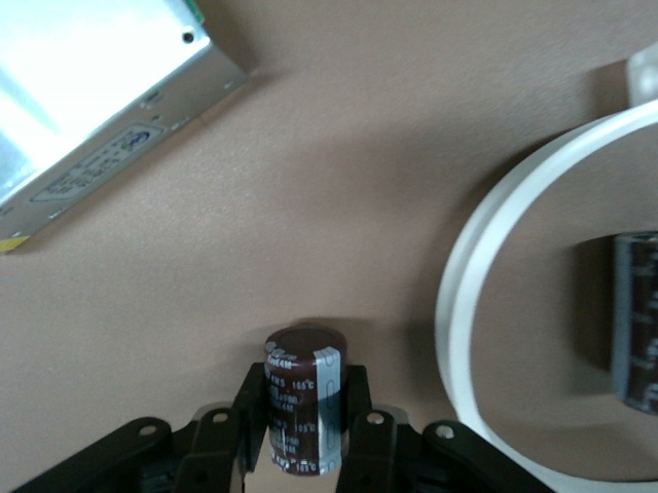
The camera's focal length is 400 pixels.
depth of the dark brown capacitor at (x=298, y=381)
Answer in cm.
Approx. 13.0 cm.
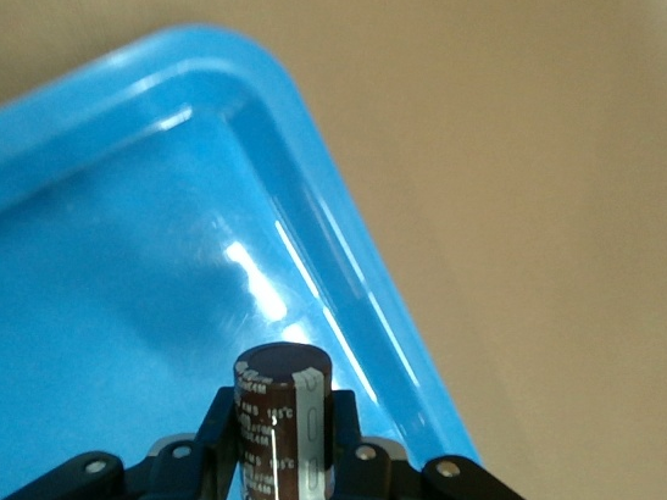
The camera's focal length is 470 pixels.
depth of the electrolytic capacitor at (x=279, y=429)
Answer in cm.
Approx. 12.9 cm.
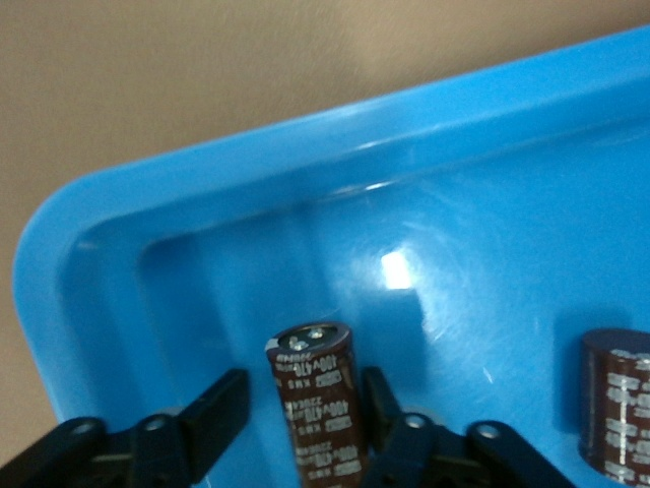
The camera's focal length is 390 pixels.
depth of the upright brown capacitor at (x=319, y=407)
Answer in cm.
Approx. 12.3 cm.
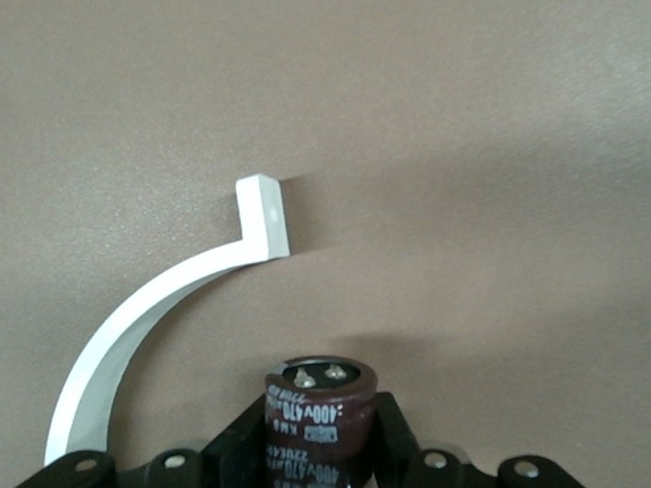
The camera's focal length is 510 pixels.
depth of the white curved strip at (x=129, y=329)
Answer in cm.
Approx. 16.0 cm.
